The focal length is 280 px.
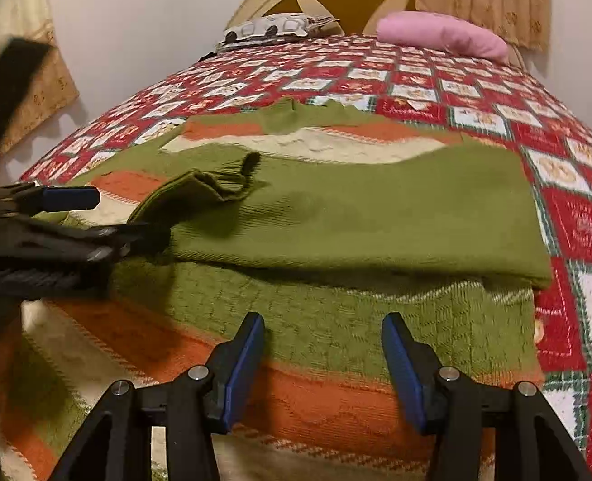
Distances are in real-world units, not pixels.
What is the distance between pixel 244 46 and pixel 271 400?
1588 mm

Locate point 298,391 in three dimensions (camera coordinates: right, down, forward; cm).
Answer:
(0.0, 6.2, 10.3)

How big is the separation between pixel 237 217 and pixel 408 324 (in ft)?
0.381

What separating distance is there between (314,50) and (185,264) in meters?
0.970

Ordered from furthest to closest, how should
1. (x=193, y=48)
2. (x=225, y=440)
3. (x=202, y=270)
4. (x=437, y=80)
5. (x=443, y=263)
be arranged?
(x=193, y=48), (x=437, y=80), (x=202, y=270), (x=443, y=263), (x=225, y=440)

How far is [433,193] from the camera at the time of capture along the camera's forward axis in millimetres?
168

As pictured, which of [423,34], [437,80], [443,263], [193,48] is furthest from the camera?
[193,48]

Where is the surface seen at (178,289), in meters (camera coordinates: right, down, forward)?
(-0.067, 0.027, 0.147)

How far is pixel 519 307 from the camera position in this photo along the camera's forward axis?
10.6cm

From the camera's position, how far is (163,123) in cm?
41.7

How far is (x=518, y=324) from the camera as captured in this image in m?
0.099

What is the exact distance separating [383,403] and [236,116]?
1.180 feet

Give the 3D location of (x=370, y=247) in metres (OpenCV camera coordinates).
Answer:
(0.039, 0.004, 0.142)

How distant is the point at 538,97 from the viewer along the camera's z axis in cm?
40.9

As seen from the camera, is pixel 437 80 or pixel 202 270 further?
pixel 437 80

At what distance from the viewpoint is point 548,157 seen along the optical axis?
22.1 cm

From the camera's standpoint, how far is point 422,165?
195mm

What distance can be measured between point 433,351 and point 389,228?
84 mm

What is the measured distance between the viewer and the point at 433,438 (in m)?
0.078

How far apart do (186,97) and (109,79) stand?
156.4 cm

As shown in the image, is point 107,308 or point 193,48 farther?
point 193,48

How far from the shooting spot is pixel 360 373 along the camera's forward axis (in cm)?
10.5

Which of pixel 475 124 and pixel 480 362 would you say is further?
pixel 475 124
